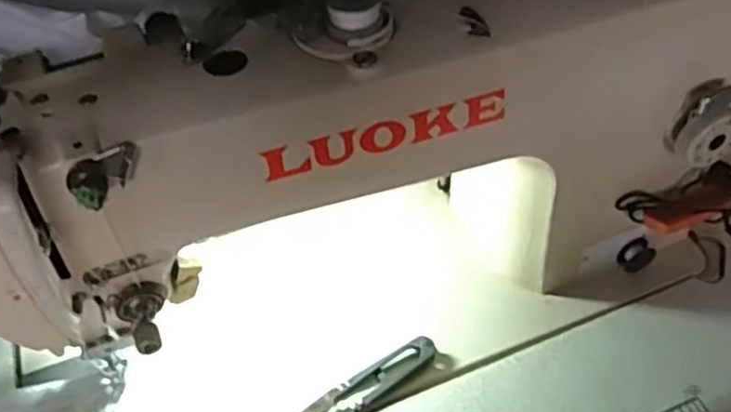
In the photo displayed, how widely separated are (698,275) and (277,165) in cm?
33.8

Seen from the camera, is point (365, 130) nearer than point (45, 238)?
No

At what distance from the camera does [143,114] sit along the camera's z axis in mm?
319

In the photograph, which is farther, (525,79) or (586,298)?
(586,298)

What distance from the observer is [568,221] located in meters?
0.46

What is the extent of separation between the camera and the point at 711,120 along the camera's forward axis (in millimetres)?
404

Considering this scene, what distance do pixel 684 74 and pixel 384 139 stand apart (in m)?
0.19

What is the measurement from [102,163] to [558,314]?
0.32m

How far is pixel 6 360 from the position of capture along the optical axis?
1.604 feet

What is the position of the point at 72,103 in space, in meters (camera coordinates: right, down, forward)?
(-0.133, -0.047, 0.323)

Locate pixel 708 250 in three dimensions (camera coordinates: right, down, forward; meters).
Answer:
(0.252, 0.032, 0.529)

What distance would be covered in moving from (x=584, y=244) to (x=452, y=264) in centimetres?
9.6

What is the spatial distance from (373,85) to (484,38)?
0.06 metres

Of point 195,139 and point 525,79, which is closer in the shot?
point 195,139

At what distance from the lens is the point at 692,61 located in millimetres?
401

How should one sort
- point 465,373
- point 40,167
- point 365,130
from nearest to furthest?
point 40,167 < point 365,130 < point 465,373

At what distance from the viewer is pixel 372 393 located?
1.505 feet

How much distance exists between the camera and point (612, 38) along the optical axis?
369mm

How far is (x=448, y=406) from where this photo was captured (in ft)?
1.49

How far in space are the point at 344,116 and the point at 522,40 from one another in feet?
0.32

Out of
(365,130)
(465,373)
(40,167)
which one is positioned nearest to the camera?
(40,167)

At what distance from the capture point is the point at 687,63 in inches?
15.80

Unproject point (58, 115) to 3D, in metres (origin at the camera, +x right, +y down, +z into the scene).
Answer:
(-0.138, -0.041, 0.319)
